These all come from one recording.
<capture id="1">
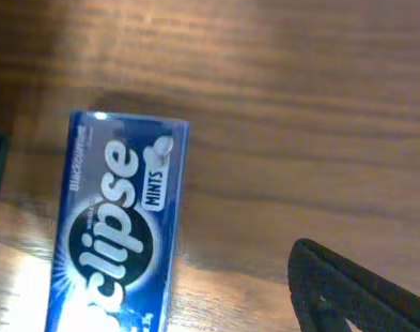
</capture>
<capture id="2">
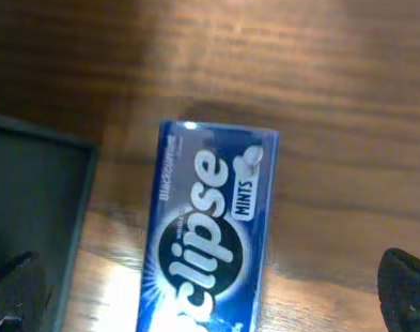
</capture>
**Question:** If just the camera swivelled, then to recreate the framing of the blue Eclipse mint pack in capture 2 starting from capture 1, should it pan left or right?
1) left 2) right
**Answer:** 1

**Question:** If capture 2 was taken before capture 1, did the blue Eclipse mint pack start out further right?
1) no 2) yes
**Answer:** 2

